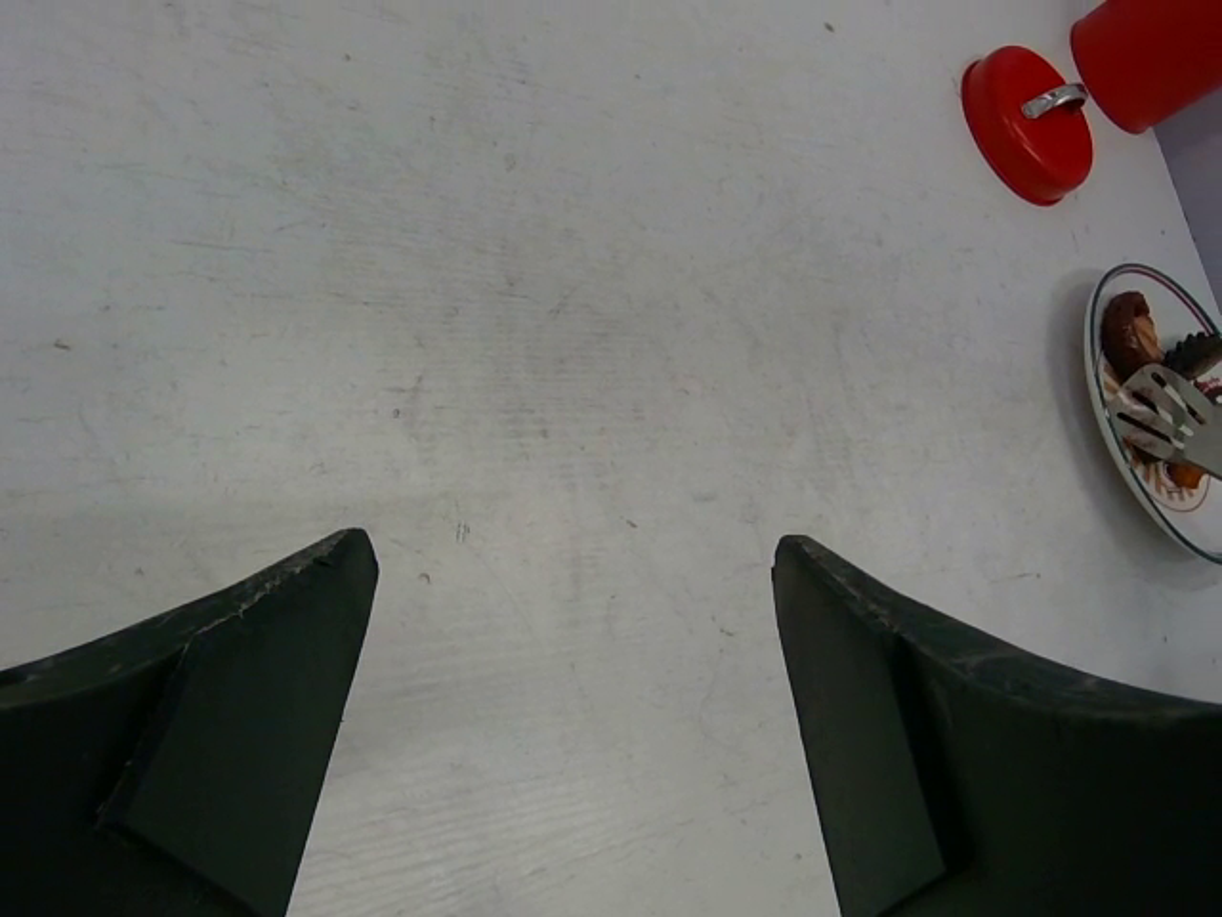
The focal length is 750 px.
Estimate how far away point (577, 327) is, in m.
0.294
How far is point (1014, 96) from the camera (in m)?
0.472
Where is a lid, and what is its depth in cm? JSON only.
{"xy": [1020, 106], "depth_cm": 47.2}
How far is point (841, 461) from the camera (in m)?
0.345
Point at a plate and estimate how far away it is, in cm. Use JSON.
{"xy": [1186, 514], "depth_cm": 46.7}
